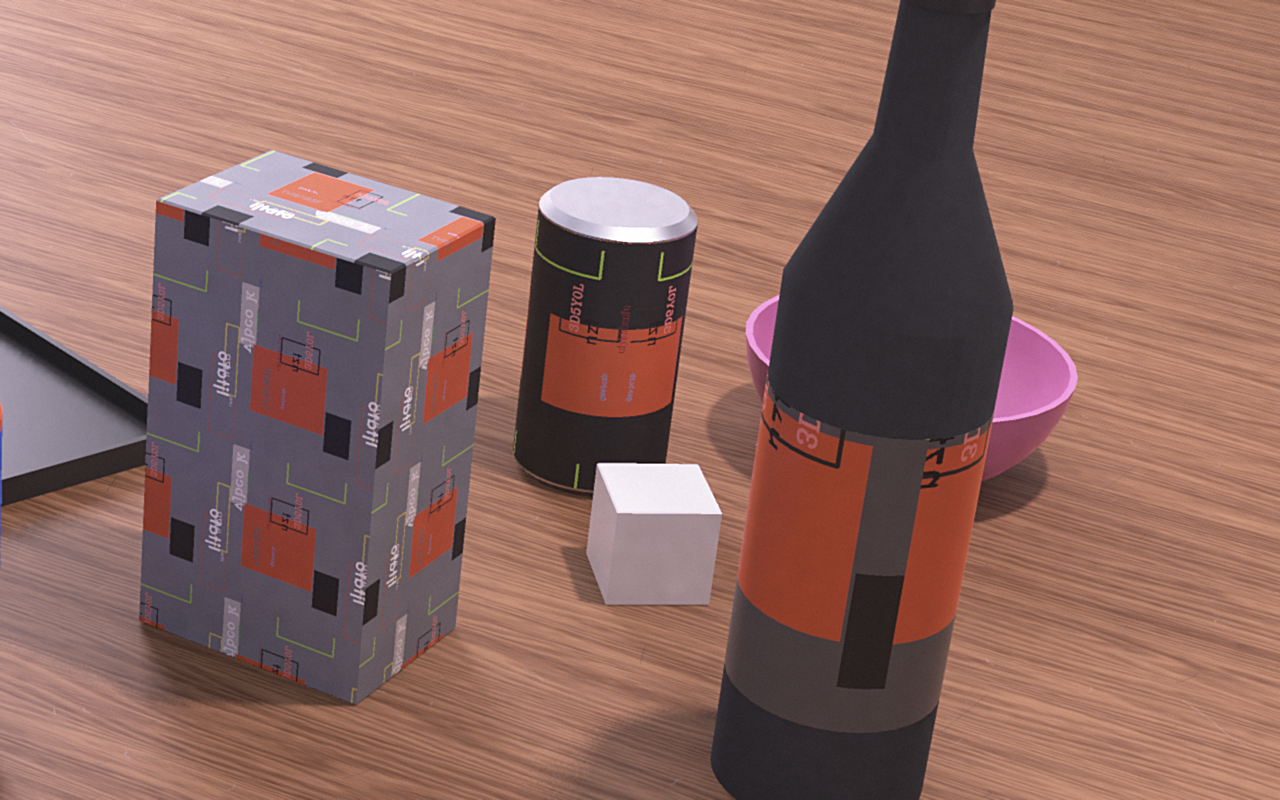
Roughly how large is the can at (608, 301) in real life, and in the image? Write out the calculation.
True size ~ 13.3 cm
Edges: (587, 495), (622, 179)
Size in pixels = sqrt((622 - 587)**2 + (495 - 179)**2) = 318 px
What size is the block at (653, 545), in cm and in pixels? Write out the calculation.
True size ~ 5.6 cm
Edges: (653, 604), (654, 464)
Size in pixels = sqrt((654 - 653)**2 + (604 - 464)**2) = 140 px
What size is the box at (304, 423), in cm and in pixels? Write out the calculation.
True size ~ 18.4 cm
Edges: (280, 675), (330, 167)
Size in pixels = sqrt((330 - 280)**2 + (675 - 167)**2) = 510 px
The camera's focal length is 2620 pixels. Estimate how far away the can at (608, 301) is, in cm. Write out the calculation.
Distance = focal length * true size / size in pixels = 2620 * 13.3 / 318 = 109.6 cm
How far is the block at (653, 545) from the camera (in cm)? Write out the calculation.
Distance = focal length * true size / size in pixels = 2620 * 5.6 / 140 = 104.8 cm
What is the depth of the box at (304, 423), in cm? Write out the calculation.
Distance = focal length * true size / size in pixels = 2620 * 18.4 / 510 = 94.5 cm
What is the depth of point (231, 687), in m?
0.935
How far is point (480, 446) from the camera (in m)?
1.135
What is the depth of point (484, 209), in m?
1.395
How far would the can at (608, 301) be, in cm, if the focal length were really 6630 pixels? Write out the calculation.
Distance = focal length * true size / size in pixels = 6630 * 13.3 / 318 = 277.3 cm
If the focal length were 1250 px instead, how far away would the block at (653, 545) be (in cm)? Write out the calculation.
Distance = focal length * true size / size in pixels = 1250 * 5.6 / 140 = 50.0 cm
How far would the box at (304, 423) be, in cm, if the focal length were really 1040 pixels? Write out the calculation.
Distance = focal length * true size / size in pixels = 1040 * 18.4 / 510 = 37.5 cm
